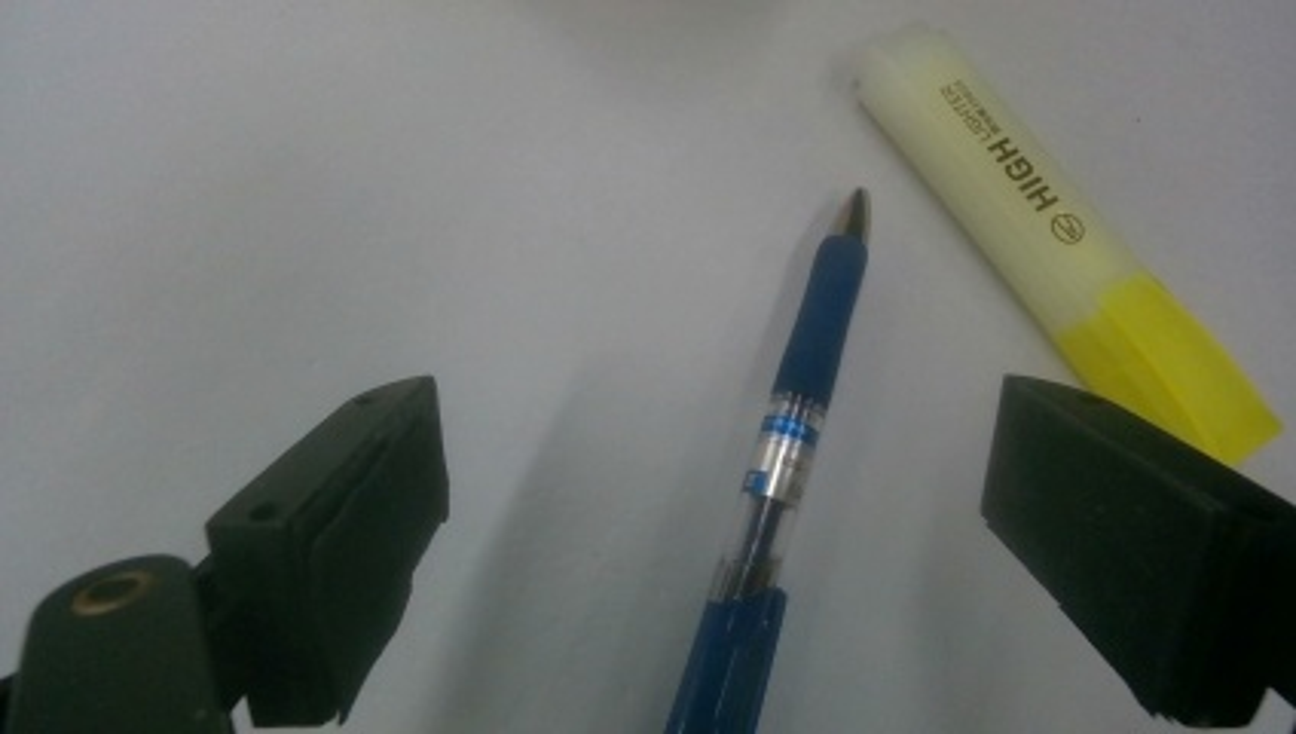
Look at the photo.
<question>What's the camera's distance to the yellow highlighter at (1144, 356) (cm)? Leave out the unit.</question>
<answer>13.0</answer>
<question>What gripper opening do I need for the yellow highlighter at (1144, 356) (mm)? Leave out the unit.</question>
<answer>24</answer>
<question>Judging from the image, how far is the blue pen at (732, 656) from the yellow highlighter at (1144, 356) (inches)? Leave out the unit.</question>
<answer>3.9</answer>
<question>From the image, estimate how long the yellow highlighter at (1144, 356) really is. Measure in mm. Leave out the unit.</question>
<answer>117</answer>
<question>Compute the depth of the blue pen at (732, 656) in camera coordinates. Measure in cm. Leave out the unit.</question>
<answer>11.9</answer>
